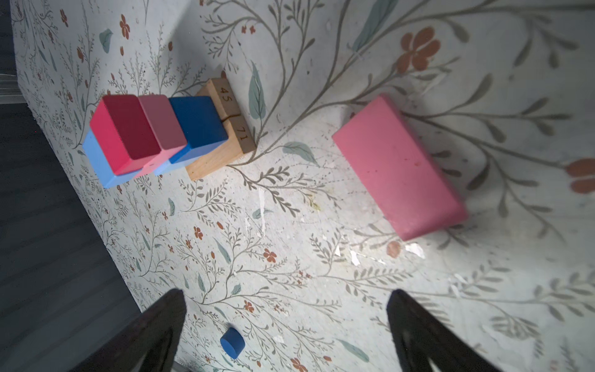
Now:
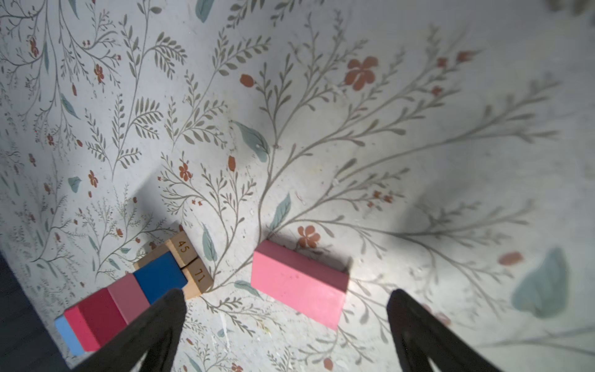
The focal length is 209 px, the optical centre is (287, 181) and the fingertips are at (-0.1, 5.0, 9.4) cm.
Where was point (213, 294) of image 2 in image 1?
[254, 165]
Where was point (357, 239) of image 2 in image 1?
[516, 36]
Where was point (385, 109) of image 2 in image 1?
out of view
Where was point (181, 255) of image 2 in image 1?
[223, 103]
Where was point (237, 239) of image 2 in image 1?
[298, 78]
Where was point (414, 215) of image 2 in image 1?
out of view
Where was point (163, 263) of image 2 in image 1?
[202, 105]
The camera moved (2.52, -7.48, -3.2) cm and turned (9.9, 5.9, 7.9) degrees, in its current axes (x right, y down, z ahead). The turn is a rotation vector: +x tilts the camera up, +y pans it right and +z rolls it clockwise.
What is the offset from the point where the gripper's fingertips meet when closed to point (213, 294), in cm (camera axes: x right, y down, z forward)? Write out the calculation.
In image 1: (254, 165)
Lens distortion: small, but non-square pixels can throw off triangulation
Depth ≈ 18.8 cm
Right of the camera ≈ -6.6 cm
Down from the camera ≈ 9.5 cm
Offset = (right, down, depth) - fingertips = (-6.6, 9.5, 18.8) - (-0.1, 5.0, 9.4) = (-6.5, 4.5, 9.4) cm
Is that point where the fingertips would close? no
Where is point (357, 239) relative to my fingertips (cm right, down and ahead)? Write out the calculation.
In image 1: (516, 36)
Lens distortion: small
Without the rotation = (516, 36) rotated by (-9.9, -5.9, -7.9) degrees = (439, 71)
Shift in y = 71 - 239 = -168 px
Pixels from centre = 71 - 181 = -110 px
Depth = (focal length · move down - pixels from centre · move ahead) / shift = (209 · (-7.48) - (-110) · (-3.2)) / (-168) = (-1563.32 - 352) / (-168) = -1915.32 / (-168) = 11.4 cm
Right of the camera ≈ 3.8 cm
Down from the camera ≈ 3.0 cm
Offset = (right, down, depth) - fingertips = (3.8, 3.0, 11.4) - (-0.1, 5.0, 9.4) = (3.9, -2.0, 2.0) cm
Is that point where the fingertips would close? no
